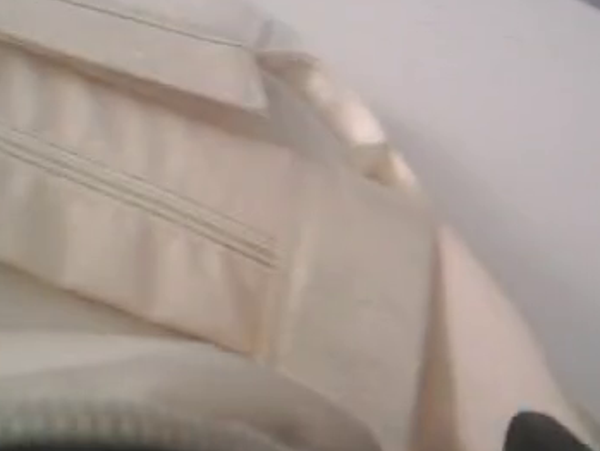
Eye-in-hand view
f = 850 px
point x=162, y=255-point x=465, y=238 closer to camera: point x=162, y=255
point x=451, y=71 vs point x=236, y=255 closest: point x=236, y=255
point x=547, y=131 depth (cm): 38
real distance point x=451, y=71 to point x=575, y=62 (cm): 6
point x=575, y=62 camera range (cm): 39
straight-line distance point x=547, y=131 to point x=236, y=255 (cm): 18
